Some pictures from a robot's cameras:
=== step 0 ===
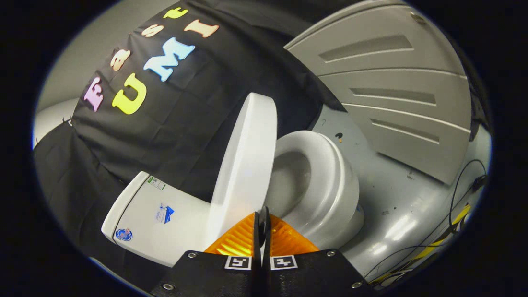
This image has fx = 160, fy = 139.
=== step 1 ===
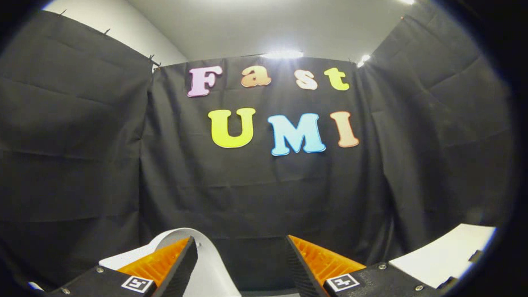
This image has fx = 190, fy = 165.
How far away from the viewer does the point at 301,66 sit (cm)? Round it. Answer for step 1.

157

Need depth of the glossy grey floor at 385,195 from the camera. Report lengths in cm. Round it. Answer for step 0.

42

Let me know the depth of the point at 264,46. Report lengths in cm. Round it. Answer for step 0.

92

